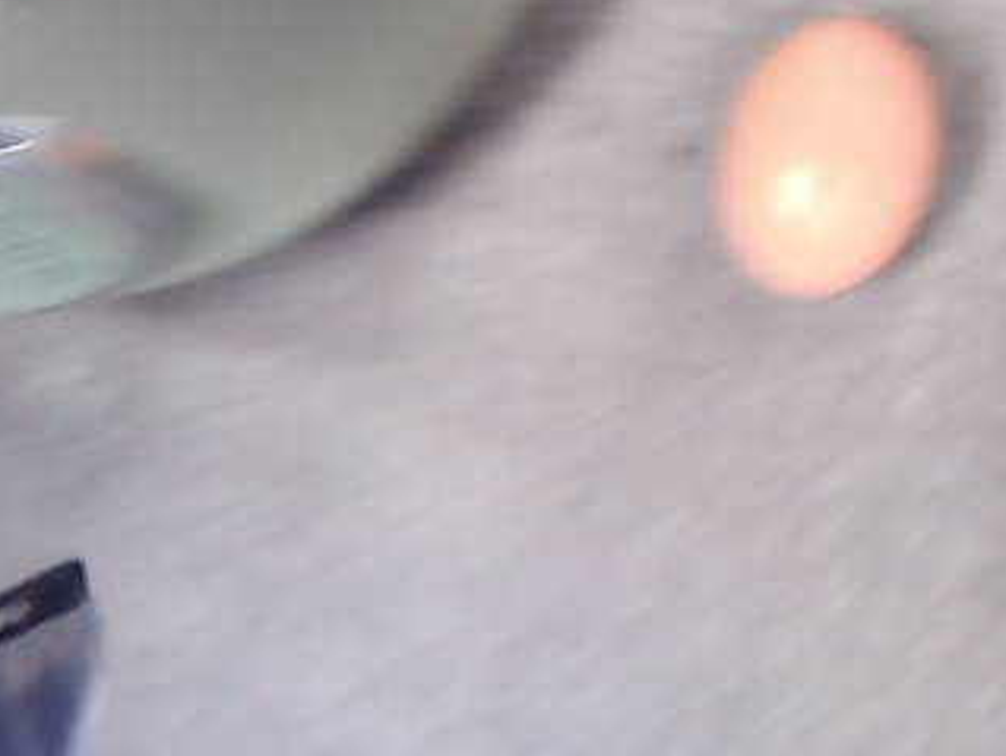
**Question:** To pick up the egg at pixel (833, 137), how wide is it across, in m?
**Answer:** ~0.046 m

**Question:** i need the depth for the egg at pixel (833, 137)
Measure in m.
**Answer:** ~0.289 m

